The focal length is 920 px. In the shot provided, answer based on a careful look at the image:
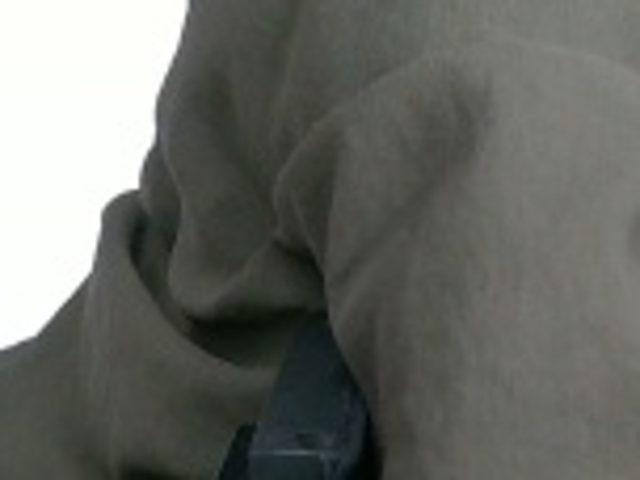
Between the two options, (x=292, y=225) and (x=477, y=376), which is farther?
(x=292, y=225)

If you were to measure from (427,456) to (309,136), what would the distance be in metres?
0.036

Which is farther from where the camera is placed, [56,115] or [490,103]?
[56,115]

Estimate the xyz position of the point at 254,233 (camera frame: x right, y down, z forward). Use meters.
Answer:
(-0.008, -0.001, 0.117)

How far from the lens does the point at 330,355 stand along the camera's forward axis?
0.095 m

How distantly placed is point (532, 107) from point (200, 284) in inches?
2.27

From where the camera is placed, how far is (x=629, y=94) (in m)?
0.083

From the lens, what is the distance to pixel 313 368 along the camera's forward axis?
0.093m

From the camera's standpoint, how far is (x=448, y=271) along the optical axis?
0.246 ft

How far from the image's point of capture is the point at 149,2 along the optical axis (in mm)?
450

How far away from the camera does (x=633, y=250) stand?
7.7 cm

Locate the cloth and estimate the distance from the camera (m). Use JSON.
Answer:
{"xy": [536, 338], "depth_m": 0.071}

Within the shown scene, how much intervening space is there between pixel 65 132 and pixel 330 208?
318 millimetres

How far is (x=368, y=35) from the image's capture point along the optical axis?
9.3 centimetres

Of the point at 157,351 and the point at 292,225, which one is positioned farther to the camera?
the point at 157,351

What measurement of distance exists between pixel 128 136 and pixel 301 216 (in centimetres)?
30.9

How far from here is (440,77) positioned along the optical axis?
83 millimetres

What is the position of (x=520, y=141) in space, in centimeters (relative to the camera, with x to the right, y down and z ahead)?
(1.7, -0.9, 7.9)
